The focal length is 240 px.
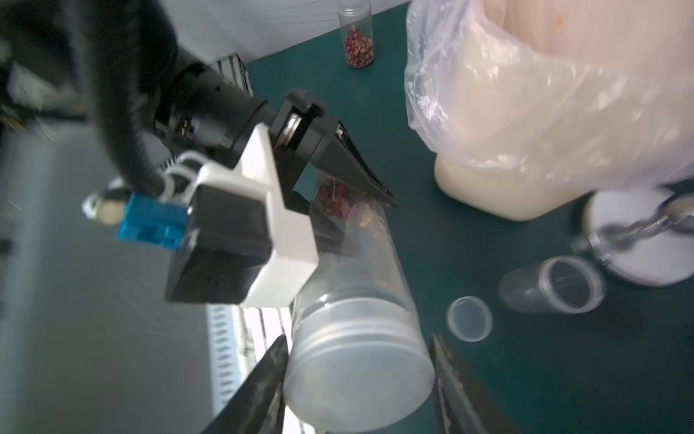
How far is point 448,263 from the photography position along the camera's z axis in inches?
15.20

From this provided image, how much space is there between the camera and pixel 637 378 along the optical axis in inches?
12.29

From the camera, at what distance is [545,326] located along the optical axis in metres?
0.342

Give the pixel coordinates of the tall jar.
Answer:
[360, 271]

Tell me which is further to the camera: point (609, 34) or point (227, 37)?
point (227, 37)

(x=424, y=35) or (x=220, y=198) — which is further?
(x=424, y=35)

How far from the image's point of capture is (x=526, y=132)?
191 millimetres

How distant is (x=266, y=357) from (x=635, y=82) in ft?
0.811

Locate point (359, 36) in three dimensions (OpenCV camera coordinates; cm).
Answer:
(0.6, -32.6, 48.6)

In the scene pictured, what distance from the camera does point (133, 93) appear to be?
6.1cm

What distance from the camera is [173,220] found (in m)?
0.080

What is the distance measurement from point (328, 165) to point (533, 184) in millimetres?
187

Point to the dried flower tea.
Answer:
(336, 199)

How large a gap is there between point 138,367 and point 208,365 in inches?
4.60

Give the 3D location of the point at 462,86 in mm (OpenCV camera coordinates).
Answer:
(88, -97, 203)

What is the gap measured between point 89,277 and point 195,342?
0.252 meters

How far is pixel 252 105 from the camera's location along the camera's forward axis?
0.154 metres

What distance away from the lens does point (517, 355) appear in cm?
33.4

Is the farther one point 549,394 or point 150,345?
point 150,345

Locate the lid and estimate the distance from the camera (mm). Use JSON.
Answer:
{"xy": [357, 376], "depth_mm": 83}
